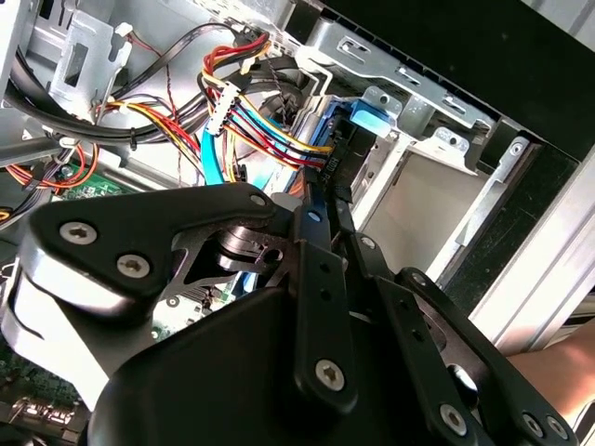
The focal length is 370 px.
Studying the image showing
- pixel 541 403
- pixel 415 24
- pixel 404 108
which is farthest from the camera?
pixel 404 108

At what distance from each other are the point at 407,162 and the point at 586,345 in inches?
11.63

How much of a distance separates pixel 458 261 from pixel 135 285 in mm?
144

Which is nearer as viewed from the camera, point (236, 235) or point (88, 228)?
point (88, 228)

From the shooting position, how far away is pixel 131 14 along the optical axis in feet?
0.91

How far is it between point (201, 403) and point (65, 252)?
3.5 centimetres

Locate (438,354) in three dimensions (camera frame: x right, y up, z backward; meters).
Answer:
(0.032, -0.030, -0.083)

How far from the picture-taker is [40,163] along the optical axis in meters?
0.26

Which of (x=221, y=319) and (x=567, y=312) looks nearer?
(x=221, y=319)

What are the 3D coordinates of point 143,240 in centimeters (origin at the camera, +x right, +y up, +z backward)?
(-3.2, -0.4, -7.6)

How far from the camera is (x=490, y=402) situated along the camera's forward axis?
0.09 metres

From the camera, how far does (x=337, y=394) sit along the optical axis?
6.3 centimetres

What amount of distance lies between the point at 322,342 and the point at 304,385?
11mm

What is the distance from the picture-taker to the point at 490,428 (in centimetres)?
8.4

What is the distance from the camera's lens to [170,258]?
76 millimetres

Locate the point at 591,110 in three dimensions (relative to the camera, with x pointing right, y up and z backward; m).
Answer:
(0.118, 0.044, -0.146)

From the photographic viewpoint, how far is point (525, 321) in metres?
0.39

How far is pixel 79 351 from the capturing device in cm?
6.4

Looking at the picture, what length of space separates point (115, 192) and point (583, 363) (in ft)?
1.60

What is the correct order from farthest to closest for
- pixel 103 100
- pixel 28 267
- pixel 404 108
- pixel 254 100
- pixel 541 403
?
pixel 254 100 > pixel 103 100 > pixel 404 108 > pixel 541 403 > pixel 28 267

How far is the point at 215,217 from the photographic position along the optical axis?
9.6cm

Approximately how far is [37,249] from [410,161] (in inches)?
10.91
